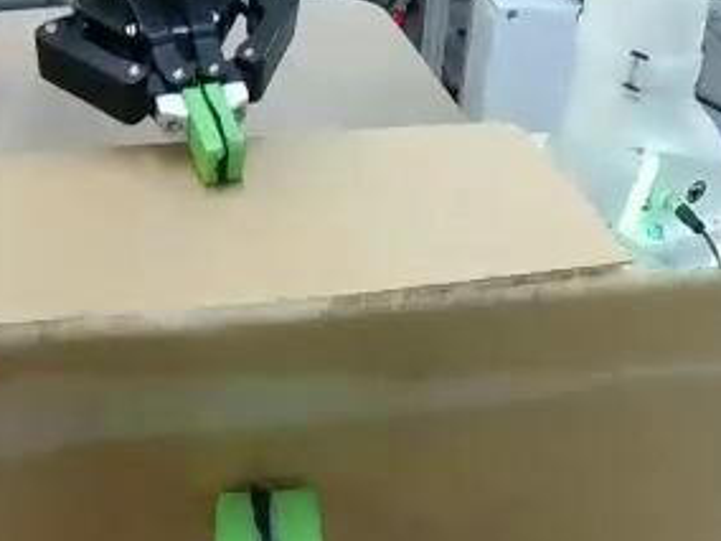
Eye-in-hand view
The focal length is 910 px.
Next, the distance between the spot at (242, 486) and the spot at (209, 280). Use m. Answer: Approximately 0.176 m.
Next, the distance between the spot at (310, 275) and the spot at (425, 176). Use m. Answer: Approximately 0.087 m.
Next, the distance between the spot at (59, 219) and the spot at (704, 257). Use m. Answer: Approximately 0.606 m.
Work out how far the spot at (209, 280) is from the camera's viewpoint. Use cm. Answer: I'd say 32.0 cm.
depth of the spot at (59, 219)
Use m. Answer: I'd say 0.341 m.
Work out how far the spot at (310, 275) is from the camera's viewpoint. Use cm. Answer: 32.8 cm, roughly.
